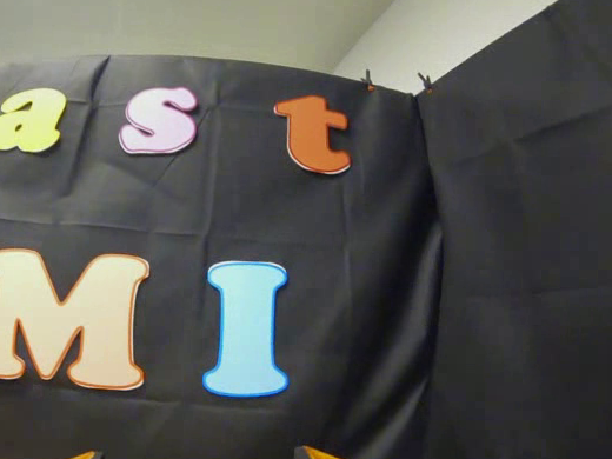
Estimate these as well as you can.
Operator: Depth reading at pixel [321, 61]? Round it.
Robot: Depth: 2.53m.
Operator: How far back from the lens is pixel [337, 30]? Round it.
Robot: It's roughly 2.19m from the lens.
Operator: Is the gap between the camera and pixel [403, 368] smaller than 1m?
Robot: yep
Operator: Say the depth of pixel [361, 292]. Round it.
Robot: Its depth is about 0.85m.
Operator: Estimate, in the real 3D scene, the distance from pixel [361, 292] to pixel [321, 61]. Round it.
Robot: Estimated: 2.28m.
Operator: Can you tell if pixel [517, 238] is more than 0.4m away from the camera?
Robot: yep
